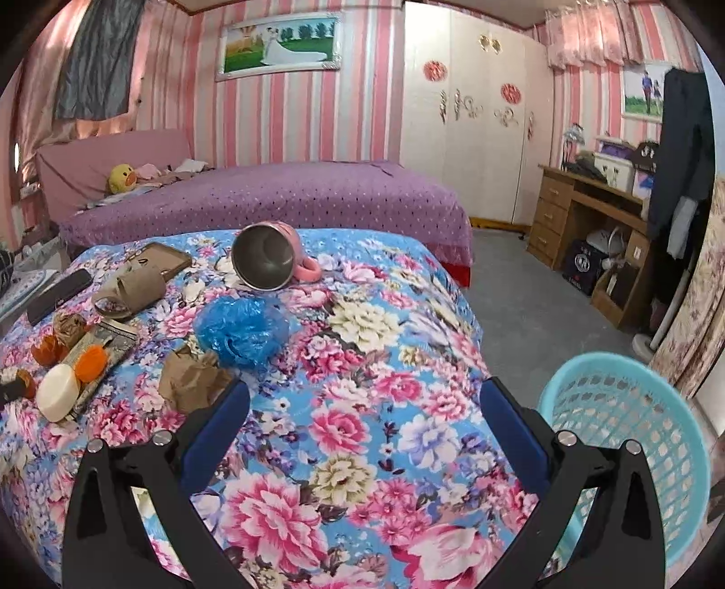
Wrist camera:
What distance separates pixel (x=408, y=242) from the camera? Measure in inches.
The photo places pixel (x=408, y=242) at a depth of 17.3 in.
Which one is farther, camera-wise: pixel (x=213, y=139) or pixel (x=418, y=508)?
Comparing pixel (x=418, y=508) and pixel (x=213, y=139), the more distant object is pixel (x=213, y=139).
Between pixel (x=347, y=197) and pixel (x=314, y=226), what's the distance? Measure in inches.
In the real scene, pixel (x=347, y=197) and pixel (x=314, y=226) are separated by 6.3 in, point to point.
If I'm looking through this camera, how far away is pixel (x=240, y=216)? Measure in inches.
The depth of pixel (x=240, y=216) is 36.4 in.
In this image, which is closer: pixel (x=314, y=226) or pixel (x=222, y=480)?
Of pixel (x=314, y=226) and pixel (x=222, y=480), the shallower in depth is pixel (x=222, y=480).
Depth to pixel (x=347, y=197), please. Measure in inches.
Relative to the camera, pixel (x=347, y=197) sits at a depth of 37.2 in.
